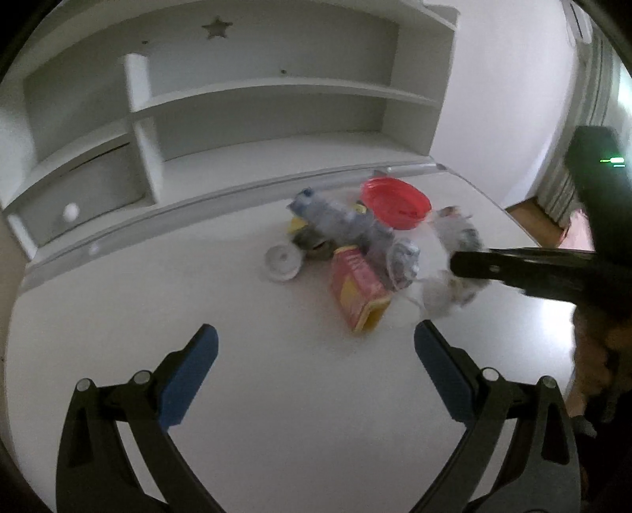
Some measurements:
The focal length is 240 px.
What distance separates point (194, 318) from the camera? about 163 mm
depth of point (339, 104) about 418 mm
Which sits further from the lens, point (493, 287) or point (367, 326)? point (493, 287)
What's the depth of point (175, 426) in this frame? about 107 mm
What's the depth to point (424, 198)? about 268 mm
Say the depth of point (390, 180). about 286 mm
